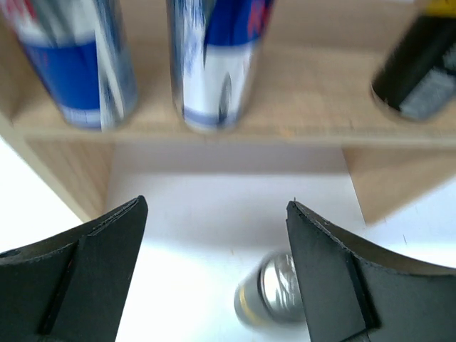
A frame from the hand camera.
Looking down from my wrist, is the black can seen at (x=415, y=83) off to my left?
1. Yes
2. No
2.
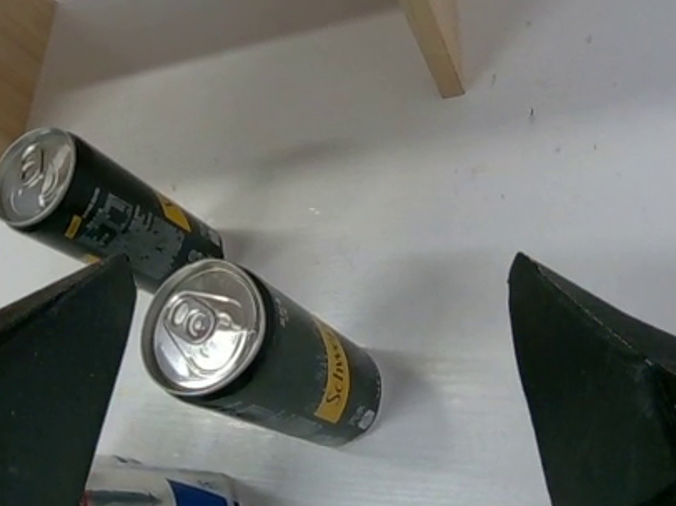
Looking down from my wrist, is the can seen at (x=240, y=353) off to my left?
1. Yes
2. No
1.
